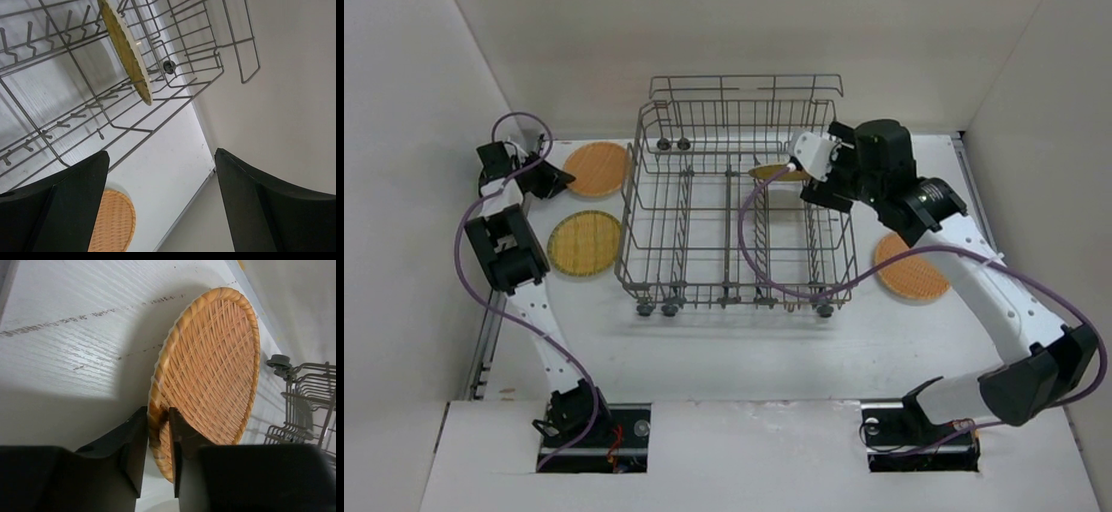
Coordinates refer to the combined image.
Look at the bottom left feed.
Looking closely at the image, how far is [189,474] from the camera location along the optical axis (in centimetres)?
5.0

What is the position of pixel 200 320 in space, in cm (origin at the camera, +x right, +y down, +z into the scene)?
(2.4, -5.2, 15.4)

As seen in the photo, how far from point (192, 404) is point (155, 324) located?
2.98 inches

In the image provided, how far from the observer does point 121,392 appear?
0.133 m

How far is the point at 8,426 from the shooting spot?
0.091 m

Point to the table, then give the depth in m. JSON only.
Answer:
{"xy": [63, 344], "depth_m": 0.101}

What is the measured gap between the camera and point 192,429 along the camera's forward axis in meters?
0.099

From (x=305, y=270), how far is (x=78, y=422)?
0.256 m

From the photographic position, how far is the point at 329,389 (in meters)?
0.408

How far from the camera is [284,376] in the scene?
0.312 m

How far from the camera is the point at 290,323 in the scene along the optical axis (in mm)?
322

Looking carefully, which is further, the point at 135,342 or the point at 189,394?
the point at 189,394

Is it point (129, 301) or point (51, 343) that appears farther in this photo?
point (129, 301)

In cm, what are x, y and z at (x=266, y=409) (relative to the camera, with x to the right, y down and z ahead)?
(18.6, 4.0, 38.8)

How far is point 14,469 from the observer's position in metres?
0.032

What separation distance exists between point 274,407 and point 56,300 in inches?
17.04

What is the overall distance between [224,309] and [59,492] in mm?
175

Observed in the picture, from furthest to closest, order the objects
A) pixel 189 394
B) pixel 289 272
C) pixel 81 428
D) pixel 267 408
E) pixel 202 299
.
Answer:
pixel 267 408
pixel 289 272
pixel 189 394
pixel 202 299
pixel 81 428
